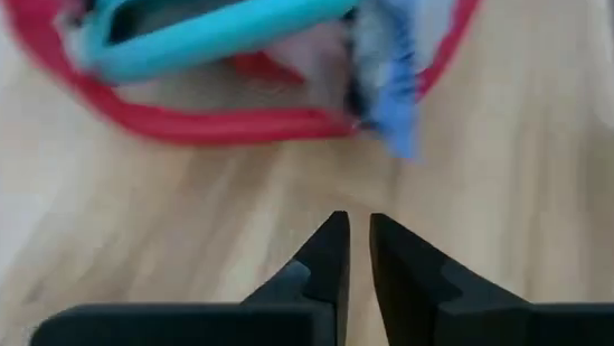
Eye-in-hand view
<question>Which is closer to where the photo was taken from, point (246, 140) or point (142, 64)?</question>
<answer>Point (142, 64).</answer>
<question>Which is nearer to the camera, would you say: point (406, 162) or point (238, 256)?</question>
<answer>Point (238, 256).</answer>
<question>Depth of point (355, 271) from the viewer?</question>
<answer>15 cm.</answer>
